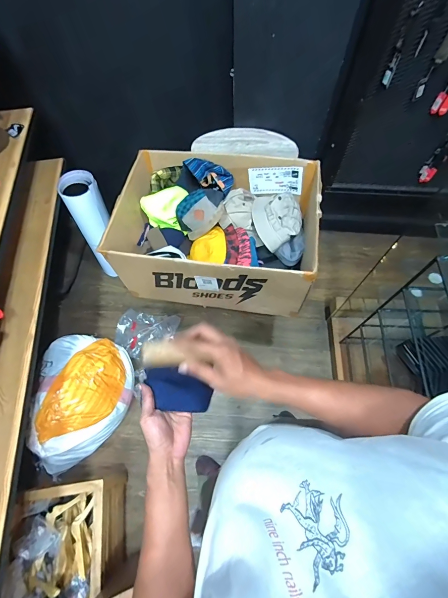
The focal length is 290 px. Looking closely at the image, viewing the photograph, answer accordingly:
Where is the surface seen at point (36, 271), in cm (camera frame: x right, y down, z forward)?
(-71.3, -10.2, 109.8)

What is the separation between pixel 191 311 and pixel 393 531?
57.24 inches

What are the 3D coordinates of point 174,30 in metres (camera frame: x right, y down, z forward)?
(-0.163, -0.880, 0.949)

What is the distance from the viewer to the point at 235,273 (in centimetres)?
92.4

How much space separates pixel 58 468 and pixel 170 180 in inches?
51.78

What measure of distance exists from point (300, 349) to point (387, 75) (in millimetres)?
1222

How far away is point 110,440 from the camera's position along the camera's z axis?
1.438 m

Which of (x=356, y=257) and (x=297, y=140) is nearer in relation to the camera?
(x=297, y=140)

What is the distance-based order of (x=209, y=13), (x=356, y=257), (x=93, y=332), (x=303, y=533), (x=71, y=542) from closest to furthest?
(x=303, y=533), (x=209, y=13), (x=71, y=542), (x=93, y=332), (x=356, y=257)

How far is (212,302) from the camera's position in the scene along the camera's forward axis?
3.813 feet

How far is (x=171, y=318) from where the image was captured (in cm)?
158.1

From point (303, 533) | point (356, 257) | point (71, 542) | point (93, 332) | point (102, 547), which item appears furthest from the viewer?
point (356, 257)

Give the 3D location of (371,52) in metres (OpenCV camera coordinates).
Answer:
(0.512, -0.853, 1.004)

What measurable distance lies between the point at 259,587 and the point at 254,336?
1.371 metres

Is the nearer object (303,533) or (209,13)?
(303,533)

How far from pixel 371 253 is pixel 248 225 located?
1013mm

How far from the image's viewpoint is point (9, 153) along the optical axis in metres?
1.024

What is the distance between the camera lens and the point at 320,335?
1.566m

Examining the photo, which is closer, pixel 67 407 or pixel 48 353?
pixel 67 407

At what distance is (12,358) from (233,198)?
94.0cm

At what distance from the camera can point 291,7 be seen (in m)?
0.793

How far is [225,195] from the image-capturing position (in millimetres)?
1125

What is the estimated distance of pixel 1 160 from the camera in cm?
100.3
